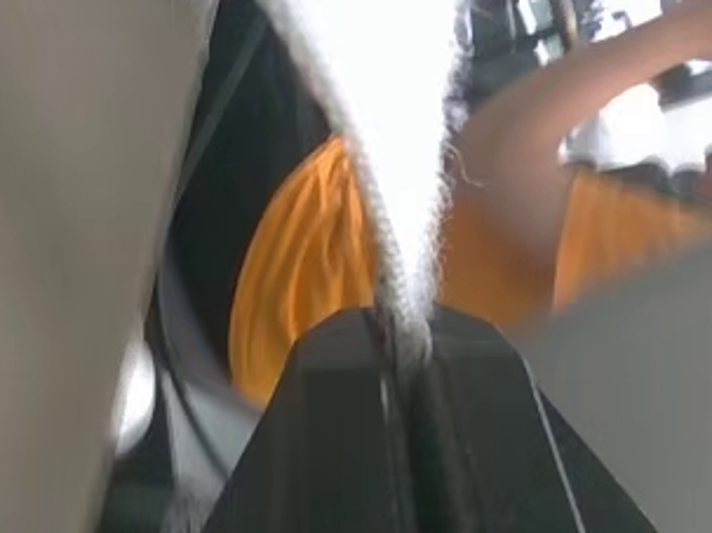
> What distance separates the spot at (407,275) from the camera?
approx. 8.3 centimetres
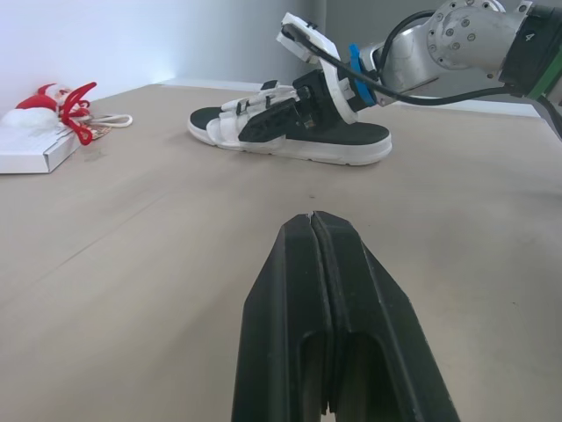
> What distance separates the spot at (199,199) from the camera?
approx. 31.0 centimetres
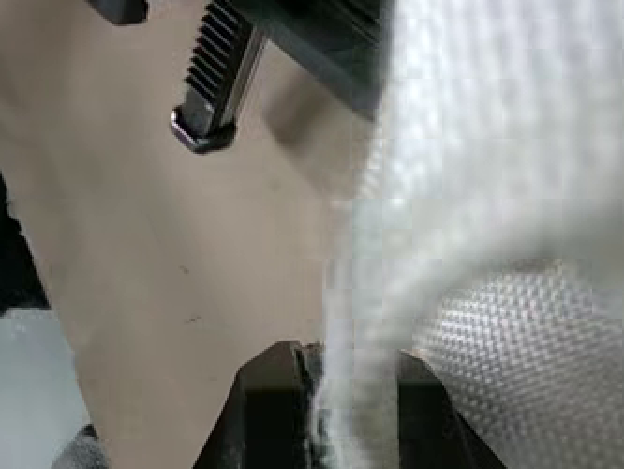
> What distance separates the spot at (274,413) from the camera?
approx. 6.7 centimetres
